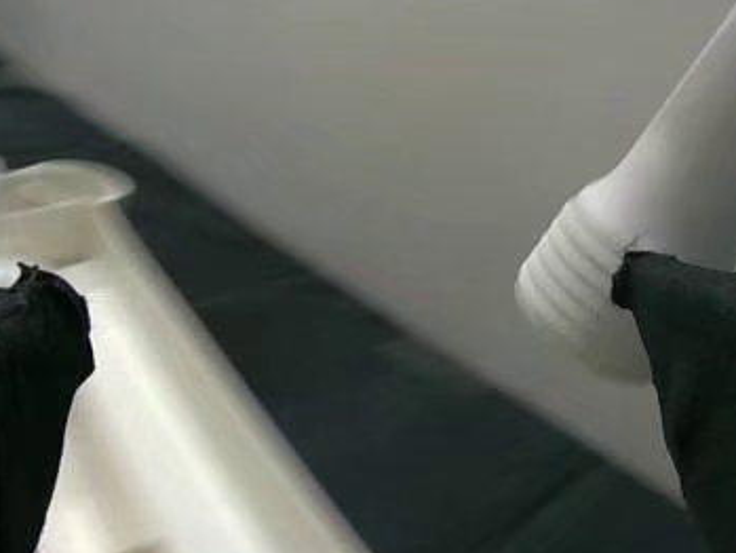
1. What's the distance to the point at (235, 511) from the camera position? No need to be exact.
roughly 311 mm
2. Between the point at (703, 138) and the point at (349, 290), how much farther out is the latter? No need to be exact.
roughly 289 mm
3. 410 mm — is the point at (279, 520) closer than that to the camera? (yes/no)
yes
4. Say the depth of the point at (340, 294). No need to be exact.
roughly 518 mm
5. From the camera, how far is the point at (640, 482)? No need to be exact.
roughly 422 mm
6. Depth of the point at (57, 309) from the viewer? No need to be exact.
roughly 89 mm
